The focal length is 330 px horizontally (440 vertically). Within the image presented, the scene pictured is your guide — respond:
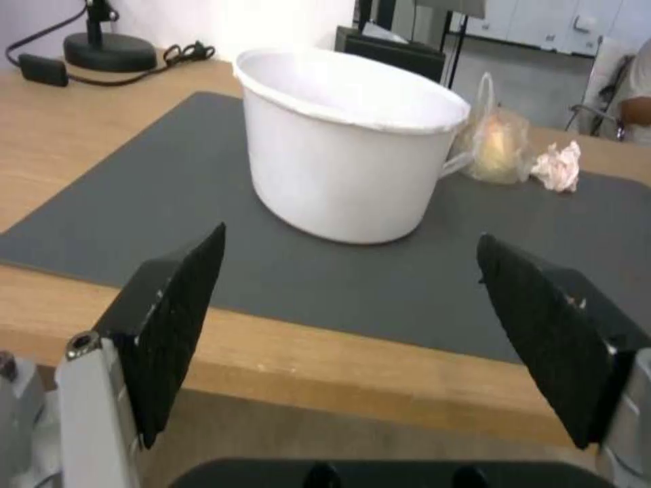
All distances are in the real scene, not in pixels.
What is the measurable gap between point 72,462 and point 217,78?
2.112ft

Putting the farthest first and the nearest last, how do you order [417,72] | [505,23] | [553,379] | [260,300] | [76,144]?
[505,23] > [417,72] > [76,144] > [260,300] > [553,379]

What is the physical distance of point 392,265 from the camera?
27.9cm

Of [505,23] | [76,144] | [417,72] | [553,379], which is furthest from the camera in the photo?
[505,23]

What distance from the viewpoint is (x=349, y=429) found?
1008mm

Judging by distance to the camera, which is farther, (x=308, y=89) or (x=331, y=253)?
(x=308, y=89)

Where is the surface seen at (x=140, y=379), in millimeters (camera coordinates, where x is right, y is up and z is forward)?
(-43, -23, 76)

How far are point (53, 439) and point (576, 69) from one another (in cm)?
383.0

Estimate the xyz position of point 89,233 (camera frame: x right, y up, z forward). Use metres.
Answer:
(-0.174, 0.008, 0.243)

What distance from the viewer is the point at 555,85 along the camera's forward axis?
9.692 ft

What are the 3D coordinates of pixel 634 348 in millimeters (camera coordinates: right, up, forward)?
(65, -16, 69)

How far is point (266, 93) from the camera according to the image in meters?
0.232

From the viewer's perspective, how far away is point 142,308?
3.18 inches

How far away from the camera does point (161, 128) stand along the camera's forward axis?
0.399 metres

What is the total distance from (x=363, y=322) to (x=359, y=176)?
3.16 inches

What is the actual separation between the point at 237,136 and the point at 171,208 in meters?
0.156

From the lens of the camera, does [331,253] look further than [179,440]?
No

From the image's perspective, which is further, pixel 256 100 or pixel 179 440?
pixel 179 440

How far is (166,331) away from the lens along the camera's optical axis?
0.283 feet

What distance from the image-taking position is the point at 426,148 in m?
0.249

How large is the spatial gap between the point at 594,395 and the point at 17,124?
50.0cm

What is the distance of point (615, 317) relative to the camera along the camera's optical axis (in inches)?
3.01

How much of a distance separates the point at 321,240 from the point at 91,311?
16.7cm
